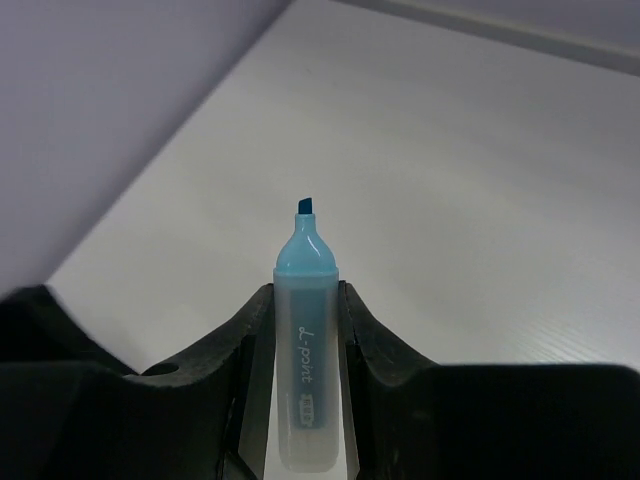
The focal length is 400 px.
The surface at 221,81 appears at a camera distance of 59.7 cm.
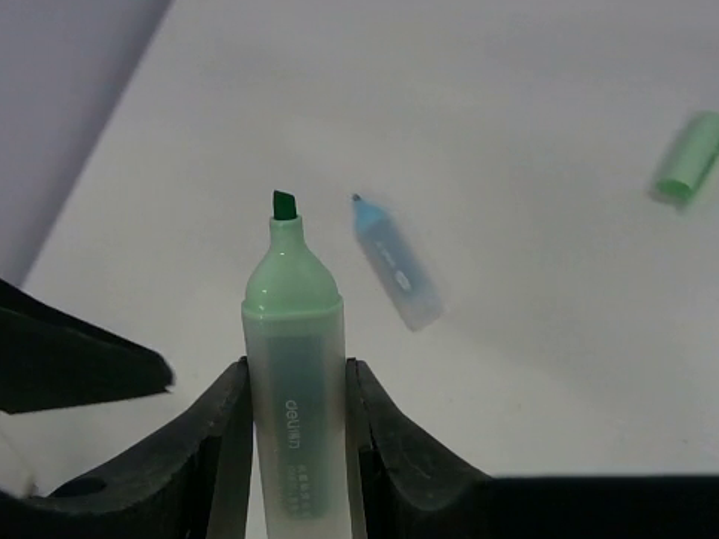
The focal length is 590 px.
The surface at 395,45 appears at a camera distance of 42.7 cm.
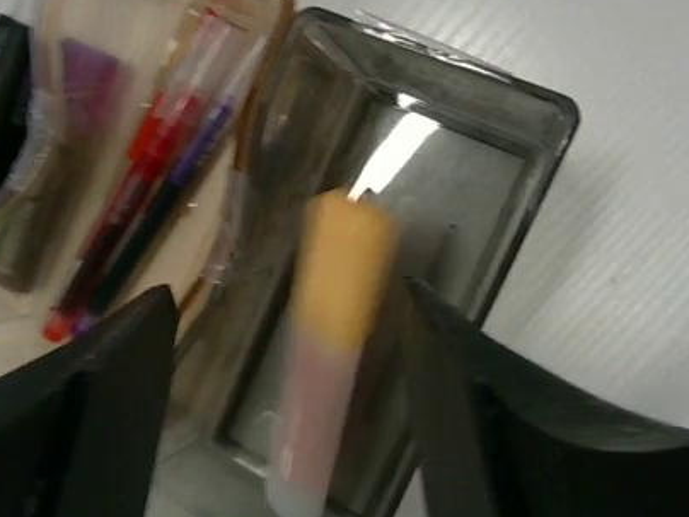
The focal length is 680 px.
The surface at 196,326 appears at a camera distance of 22.6 cm.
